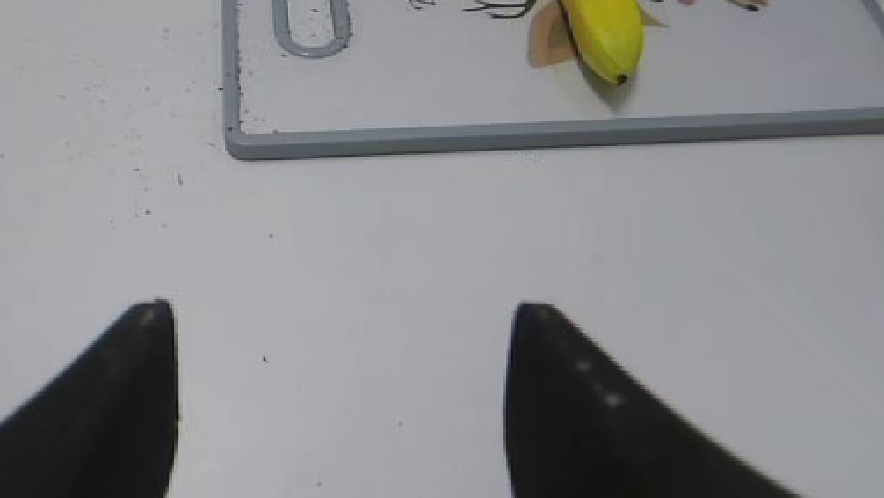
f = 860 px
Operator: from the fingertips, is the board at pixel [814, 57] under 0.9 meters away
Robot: Yep
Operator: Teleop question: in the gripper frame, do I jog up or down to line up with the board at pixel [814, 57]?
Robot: Down
